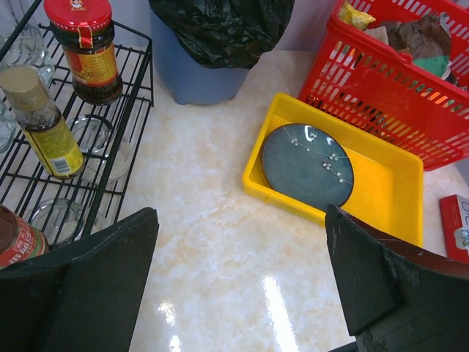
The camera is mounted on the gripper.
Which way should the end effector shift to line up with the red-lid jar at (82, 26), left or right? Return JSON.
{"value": "left"}
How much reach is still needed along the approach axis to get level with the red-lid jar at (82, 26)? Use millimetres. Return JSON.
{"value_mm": 231}
